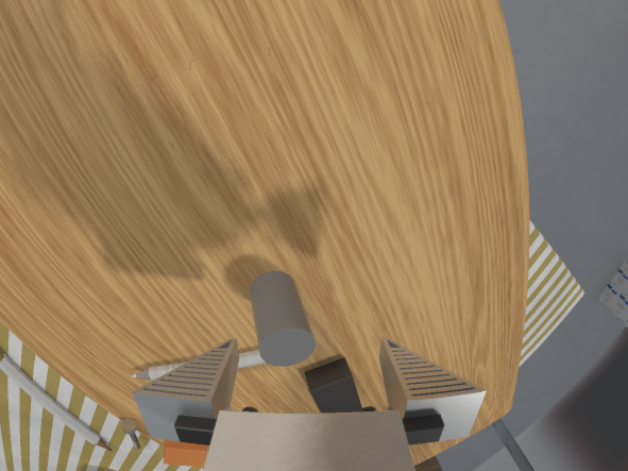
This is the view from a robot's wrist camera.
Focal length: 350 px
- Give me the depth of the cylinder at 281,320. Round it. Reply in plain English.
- Approximately 6 inches.
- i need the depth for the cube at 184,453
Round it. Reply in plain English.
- The depth is 8 inches.
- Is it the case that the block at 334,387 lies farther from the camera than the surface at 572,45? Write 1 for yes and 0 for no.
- 0
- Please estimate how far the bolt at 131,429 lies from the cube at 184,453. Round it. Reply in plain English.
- Somewhere around 2 inches.
